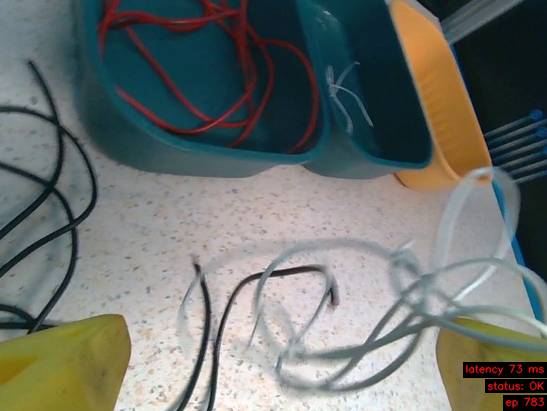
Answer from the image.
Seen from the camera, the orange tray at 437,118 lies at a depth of 53 cm.
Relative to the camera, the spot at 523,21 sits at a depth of 70 cm.
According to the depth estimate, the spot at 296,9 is 29 cm from the camera.
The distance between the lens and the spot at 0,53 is 20 cm.
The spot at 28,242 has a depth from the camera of 18 cm.
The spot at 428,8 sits 74 cm from the camera.
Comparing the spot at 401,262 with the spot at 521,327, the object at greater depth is the spot at 521,327.
